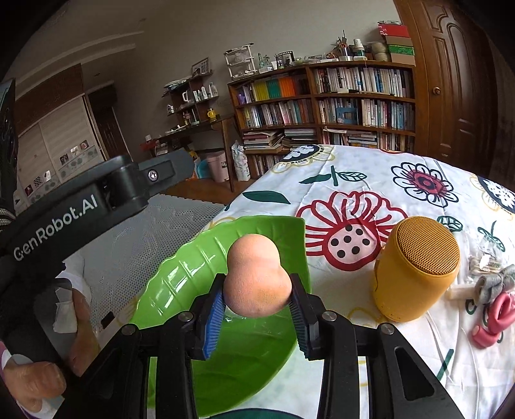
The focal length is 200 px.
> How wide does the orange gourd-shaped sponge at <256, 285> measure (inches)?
1.3 inches
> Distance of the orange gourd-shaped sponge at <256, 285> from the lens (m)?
0.097 metres
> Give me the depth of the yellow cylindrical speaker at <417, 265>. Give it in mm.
101 millimetres
